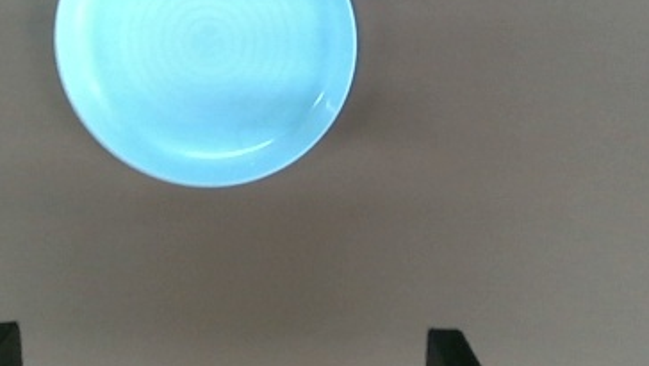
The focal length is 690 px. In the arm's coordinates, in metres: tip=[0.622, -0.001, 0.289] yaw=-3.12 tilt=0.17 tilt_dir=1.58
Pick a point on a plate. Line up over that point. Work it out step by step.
Plate: pixel (207, 41)
Going straight down, the gripper lands at: (254, 59)
Gap right in the picture ≈ -0.030 m
Gap up in the picture ≈ 0.012 m
Picture right, in the arm's axes = (cos(yaw), sin(yaw)) = (cos(-3.12), sin(-3.12)) = (-1.000, -0.022)
Picture up, in the arm's axes = (-sin(yaw), cos(yaw)) = (0.022, -1.000)
Move = gap right × picture right + gap up × picture up = -0.030 × (-1.000, -0.022) + 0.012 × (0.022, -1.000) = (0.030, -0.011) m
Target = tip + move = (0.622, -0.001) + (0.030, -0.011) = (0.652, -0.012) m
Length of the move = √(0.030² + (-0.011)²) = 0.032 m
Lined up already (within 0.02 m)? 0.032 ≥ 0.02, so no
